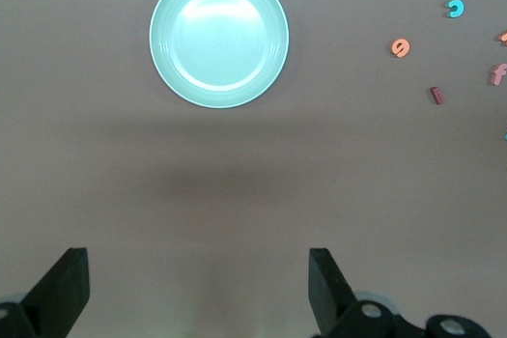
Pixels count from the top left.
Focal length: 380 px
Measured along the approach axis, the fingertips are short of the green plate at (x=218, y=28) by 15.5 inches.
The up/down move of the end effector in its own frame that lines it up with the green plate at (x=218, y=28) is 6.0 inches up.
